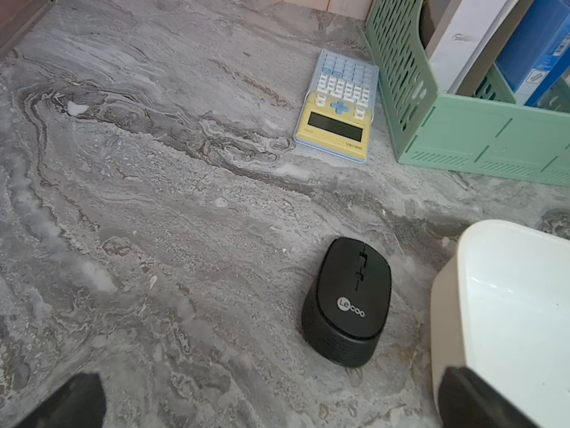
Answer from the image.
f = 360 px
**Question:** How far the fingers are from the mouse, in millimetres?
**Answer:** 167 mm

